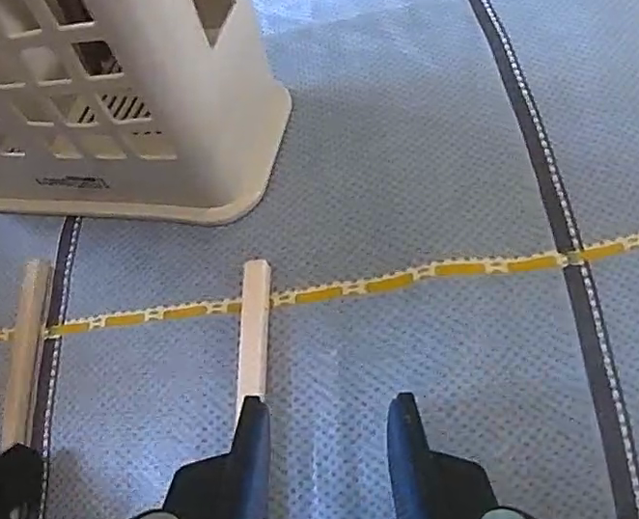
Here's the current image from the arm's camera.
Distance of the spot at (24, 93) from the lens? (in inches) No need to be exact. 6 in
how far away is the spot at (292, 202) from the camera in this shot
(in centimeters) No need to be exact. 19 cm
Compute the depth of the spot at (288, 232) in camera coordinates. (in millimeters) 183 mm
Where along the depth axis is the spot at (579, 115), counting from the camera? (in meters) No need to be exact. 0.18 m
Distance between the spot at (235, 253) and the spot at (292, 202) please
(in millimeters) 25 mm
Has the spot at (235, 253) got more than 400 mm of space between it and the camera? No
